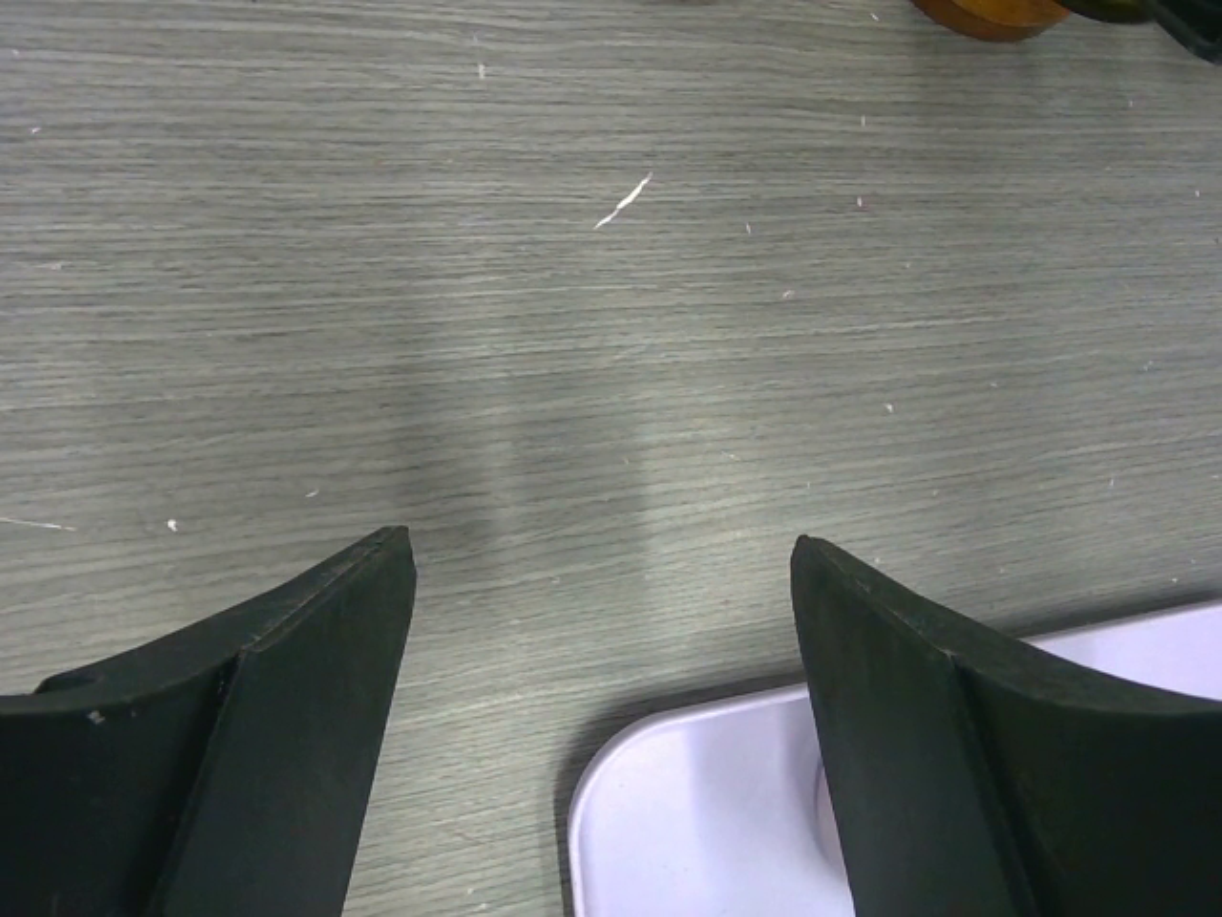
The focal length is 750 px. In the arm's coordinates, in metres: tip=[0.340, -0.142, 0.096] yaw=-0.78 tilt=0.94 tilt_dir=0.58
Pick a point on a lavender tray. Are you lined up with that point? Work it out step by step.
Lavender tray: pixel (701, 812)
Spot straight below the gripper: (531, 523)
Gap right in the picture ≈ 0.056 m
Gap up in the picture ≈ -0.094 m
Picture right, in the arm's axes = (cos(yaw), sin(yaw)) = (cos(-0.78), sin(-0.78)) = (0.711, -0.703)
Picture up, in the arm's axes = (-sin(yaw), cos(yaw)) = (0.703, 0.711)
Move = gap right × picture right + gap up × picture up = 0.056 × (0.711, -0.703) + (-0.094) × (0.703, 0.711) = (-0.026, -0.106) m
New position = tip + move = (0.340, -0.142) + (-0.026, -0.106) = (0.314, -0.248) m
Length of the move = √((-0.026)² + (-0.106)²) = 0.109 m
Lined up (within 0.02 m)? 0.109 ≥ 0.02, so no
